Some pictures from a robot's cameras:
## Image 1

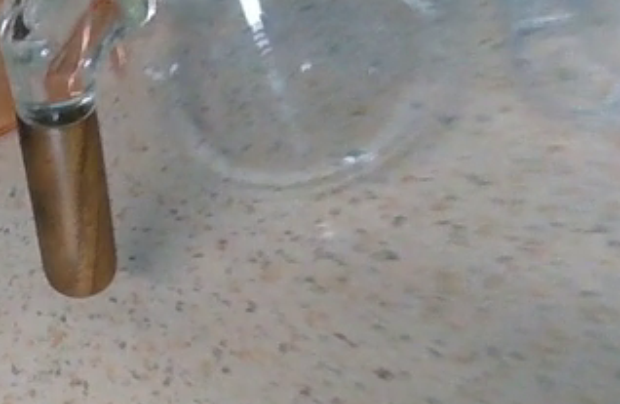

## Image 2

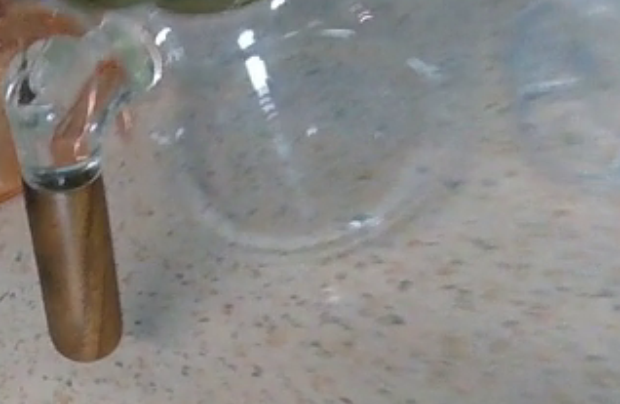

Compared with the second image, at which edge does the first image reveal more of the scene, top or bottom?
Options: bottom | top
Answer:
bottom
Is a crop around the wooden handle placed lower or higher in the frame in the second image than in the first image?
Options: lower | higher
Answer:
lower
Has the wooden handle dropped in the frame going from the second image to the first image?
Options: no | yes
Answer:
no
